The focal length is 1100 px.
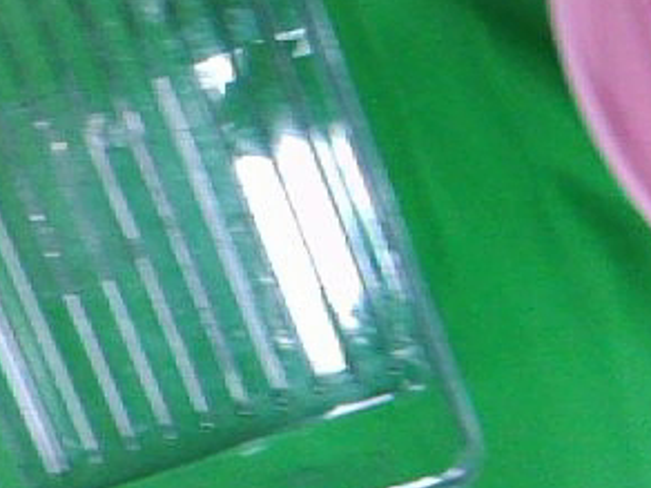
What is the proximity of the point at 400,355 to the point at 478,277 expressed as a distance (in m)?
0.031

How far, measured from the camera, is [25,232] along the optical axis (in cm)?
30.3

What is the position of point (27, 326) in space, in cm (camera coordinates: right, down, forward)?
(-8.1, 2.2, 30.9)

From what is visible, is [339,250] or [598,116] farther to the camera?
[339,250]

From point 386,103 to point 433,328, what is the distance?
0.064 meters

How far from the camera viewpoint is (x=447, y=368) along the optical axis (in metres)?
0.306

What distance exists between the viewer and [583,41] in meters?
0.257

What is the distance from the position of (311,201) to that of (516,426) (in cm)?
8.5

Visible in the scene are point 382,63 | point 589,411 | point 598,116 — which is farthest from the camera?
point 589,411

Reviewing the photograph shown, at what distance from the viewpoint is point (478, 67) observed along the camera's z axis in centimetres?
28.4

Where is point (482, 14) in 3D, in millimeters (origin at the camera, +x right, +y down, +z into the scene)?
(41, -60, 281)

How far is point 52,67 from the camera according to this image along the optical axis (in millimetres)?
291

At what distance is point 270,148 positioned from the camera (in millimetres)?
293

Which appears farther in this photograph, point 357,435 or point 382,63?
point 357,435

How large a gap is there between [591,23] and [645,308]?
8.4 centimetres

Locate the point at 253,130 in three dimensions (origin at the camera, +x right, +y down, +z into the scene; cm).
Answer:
(-1.9, -3.0, 29.2)

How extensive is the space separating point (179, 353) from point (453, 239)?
0.267 feet

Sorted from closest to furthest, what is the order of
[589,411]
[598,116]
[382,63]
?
[598,116] → [382,63] → [589,411]

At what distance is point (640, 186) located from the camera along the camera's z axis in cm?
25.6

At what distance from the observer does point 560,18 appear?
0.247 m

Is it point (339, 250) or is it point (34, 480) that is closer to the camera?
point (339, 250)

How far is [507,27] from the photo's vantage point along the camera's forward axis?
281 mm

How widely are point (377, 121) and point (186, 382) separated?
0.090 meters
